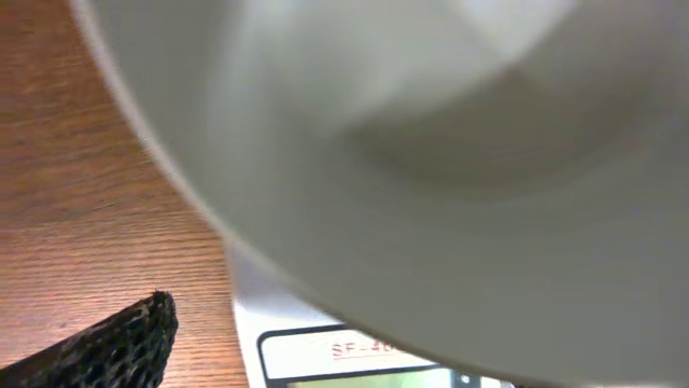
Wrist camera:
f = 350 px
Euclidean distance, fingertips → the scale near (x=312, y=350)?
2.2 cm
